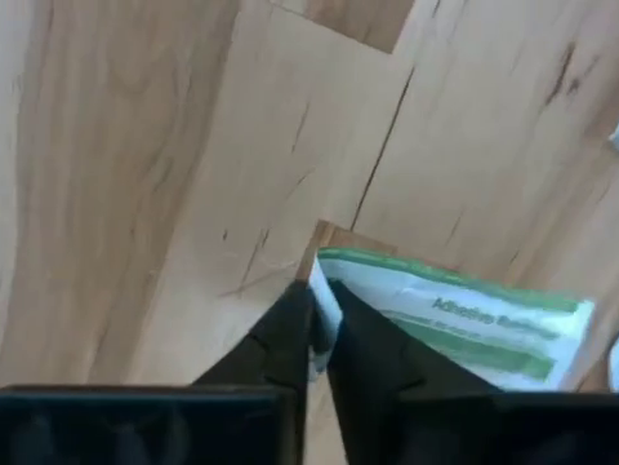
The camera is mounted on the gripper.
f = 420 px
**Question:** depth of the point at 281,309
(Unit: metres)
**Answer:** Somewhere near 0.088 m.

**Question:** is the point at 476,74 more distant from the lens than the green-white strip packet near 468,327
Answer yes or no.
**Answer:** no

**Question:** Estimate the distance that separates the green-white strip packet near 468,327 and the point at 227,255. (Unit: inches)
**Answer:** Around 2.2 in.

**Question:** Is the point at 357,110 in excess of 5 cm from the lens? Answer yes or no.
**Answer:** yes

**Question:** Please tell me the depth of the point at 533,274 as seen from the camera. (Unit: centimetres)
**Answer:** Looks like 8.9 cm.

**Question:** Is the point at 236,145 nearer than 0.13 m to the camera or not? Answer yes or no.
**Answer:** yes

